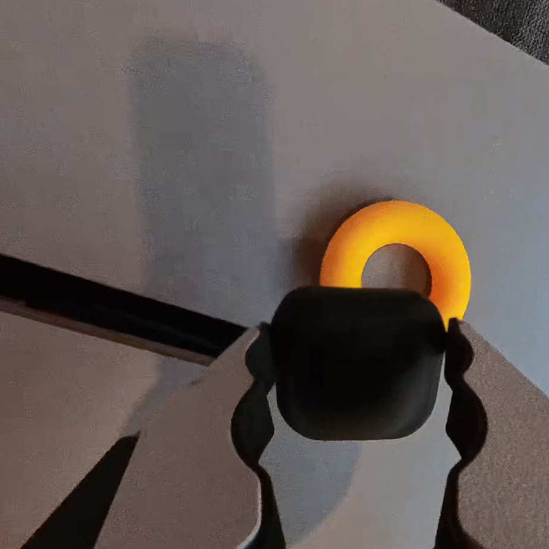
Looking through the camera, the surface at 265,17 is about 9in away.
Measured from the camera, the surface at 217,291 is 8in away.
The surface at 521,322 and the surface at 205,453 differ in depth, and the closer of them is the surface at 205,453.
Measured in 3D, the distance from the surface at 521,322 to the surface at 205,453 is 8in.
The distance of the surface at 520,392 from the surface at 265,17 is about 7in.
The surface at 411,386 has a depth from the camera of 5in.
In this image, the depth of the surface at 518,436 is roughly 3in.
